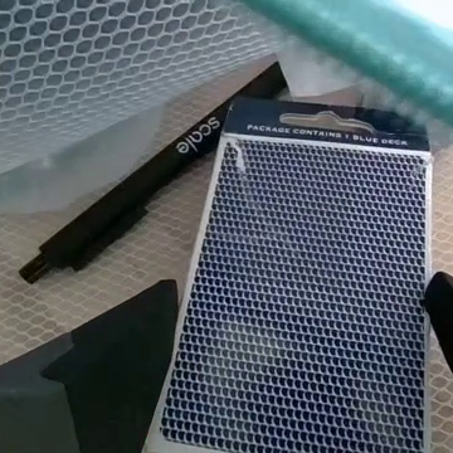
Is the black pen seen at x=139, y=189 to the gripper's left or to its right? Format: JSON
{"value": "left"}
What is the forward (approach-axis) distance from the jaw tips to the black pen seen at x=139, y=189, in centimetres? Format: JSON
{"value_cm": 3.4}
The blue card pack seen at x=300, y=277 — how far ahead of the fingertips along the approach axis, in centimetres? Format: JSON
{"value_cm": 0.7}
